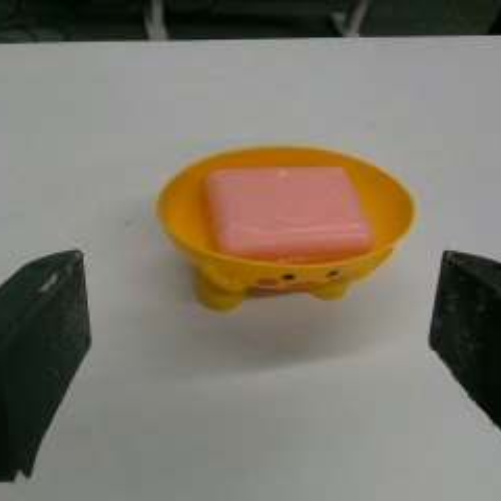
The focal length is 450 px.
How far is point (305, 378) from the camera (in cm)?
22.5
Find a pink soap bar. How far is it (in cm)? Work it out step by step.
Position in the image: (289, 216)
Edges: (211, 215), (364, 215)
Apparent span = 364 − 211 = 153 px
True span ≈ 7.3 cm
Depth = focal length × true span / apparent span = 450 × 7.3 / 153 = 21.5 cm
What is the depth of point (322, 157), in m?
0.241
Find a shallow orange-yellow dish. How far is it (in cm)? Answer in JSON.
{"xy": [230, 276], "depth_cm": 20.3}
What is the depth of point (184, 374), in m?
0.218
